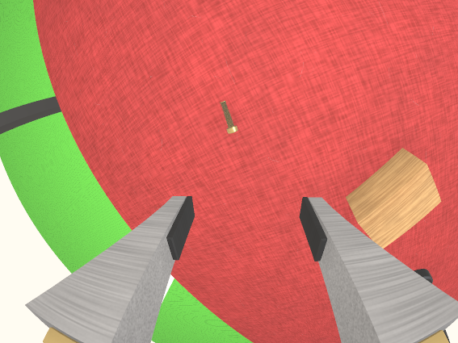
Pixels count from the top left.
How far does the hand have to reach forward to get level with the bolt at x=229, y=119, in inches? Close to 3.8 in.
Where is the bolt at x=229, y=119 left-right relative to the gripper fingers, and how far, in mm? 16 mm to the left or so.
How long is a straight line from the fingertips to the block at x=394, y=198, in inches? The block at x=394, y=198 is 5.1 in away.
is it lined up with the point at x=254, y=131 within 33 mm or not yes
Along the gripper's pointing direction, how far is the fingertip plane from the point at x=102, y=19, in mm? Around 123 mm to go.
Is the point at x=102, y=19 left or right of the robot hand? Hmm, left.
